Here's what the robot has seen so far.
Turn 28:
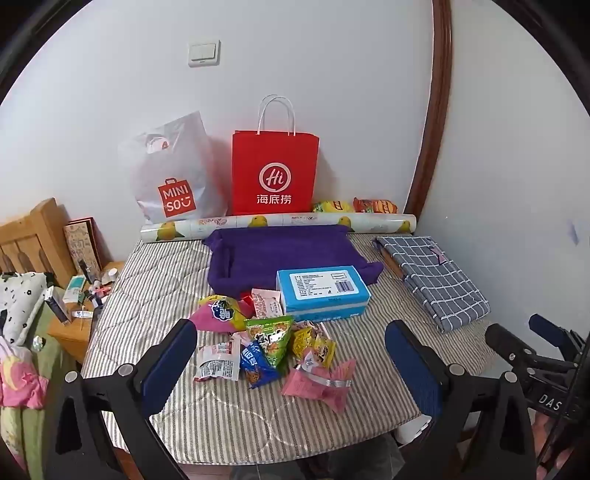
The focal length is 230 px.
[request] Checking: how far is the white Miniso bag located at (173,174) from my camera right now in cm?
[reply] 47.9 cm.
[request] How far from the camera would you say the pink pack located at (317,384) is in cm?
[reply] 25.7 cm.
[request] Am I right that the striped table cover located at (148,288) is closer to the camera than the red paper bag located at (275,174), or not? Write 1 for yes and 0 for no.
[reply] 1
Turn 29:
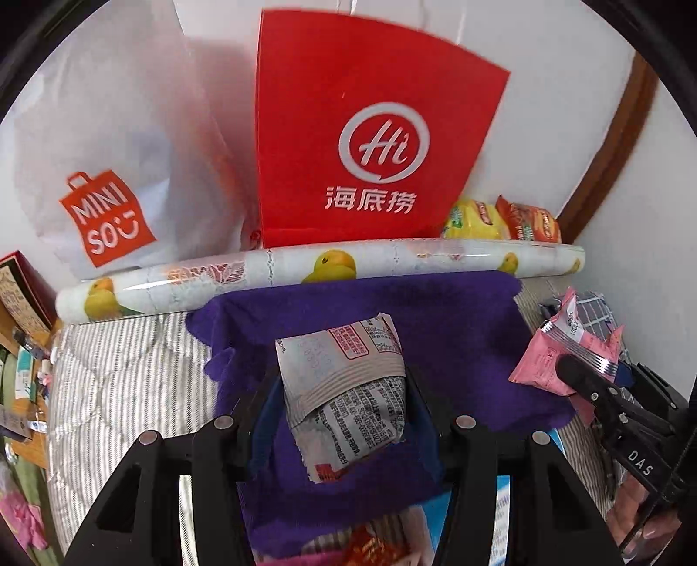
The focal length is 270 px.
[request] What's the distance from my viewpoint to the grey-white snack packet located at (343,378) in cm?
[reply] 9.5 cm.
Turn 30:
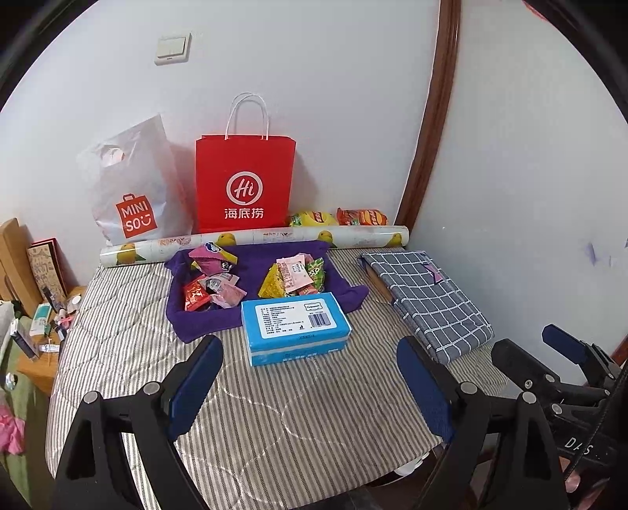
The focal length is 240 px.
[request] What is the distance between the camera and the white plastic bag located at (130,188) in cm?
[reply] 38.7 cm.
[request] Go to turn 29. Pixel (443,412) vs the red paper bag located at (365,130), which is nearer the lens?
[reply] Pixel (443,412).
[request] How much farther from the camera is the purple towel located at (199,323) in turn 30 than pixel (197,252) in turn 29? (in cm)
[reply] 12.0 cm.
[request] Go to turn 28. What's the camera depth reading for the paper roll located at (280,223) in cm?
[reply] 60.3 cm.
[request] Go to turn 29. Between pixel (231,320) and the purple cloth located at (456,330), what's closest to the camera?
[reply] Pixel (231,320).
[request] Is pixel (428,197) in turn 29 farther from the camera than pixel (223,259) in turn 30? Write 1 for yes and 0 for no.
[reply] 0
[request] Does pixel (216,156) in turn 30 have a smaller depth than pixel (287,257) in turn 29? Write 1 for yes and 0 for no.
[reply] 0
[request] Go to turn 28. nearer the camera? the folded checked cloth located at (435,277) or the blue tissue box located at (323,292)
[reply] The blue tissue box.
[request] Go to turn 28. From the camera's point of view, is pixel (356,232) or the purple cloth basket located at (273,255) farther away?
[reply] Pixel (356,232).
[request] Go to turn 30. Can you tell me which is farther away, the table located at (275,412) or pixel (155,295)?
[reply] Pixel (155,295).
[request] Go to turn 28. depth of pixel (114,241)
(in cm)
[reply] 67.7 cm.
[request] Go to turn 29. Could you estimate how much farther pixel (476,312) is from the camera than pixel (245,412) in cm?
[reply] 21.5 cm.
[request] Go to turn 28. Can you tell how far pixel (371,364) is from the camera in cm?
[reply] 32.7 cm.
